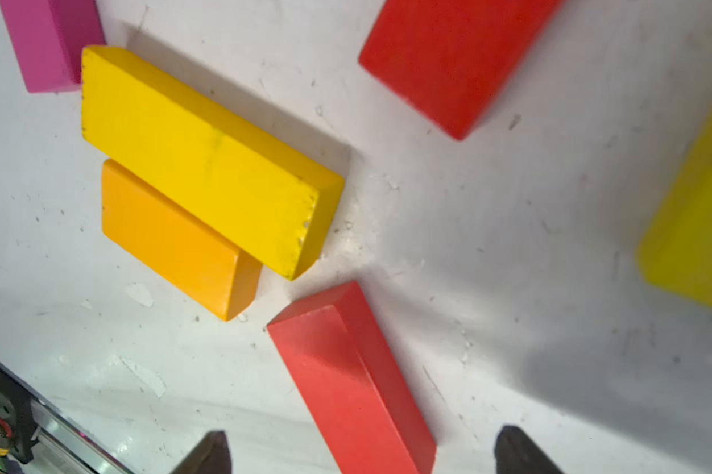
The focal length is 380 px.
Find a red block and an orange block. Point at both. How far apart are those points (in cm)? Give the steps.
Red block: pixel (353, 383), depth ≈ 11.5 cm
Orange block: pixel (174, 241), depth ≈ 12.7 cm
Gap across the image ≈ 7.1 cm
Depth gap = 12.7 - 11.5 = 1.2 cm
Straight-line distance = √(gap across the image² + depth gap²) = √(7.1² + 1.2²) = 7.2 cm
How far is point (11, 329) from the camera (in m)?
0.244
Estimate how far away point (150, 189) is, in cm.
12.6
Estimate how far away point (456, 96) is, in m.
0.078
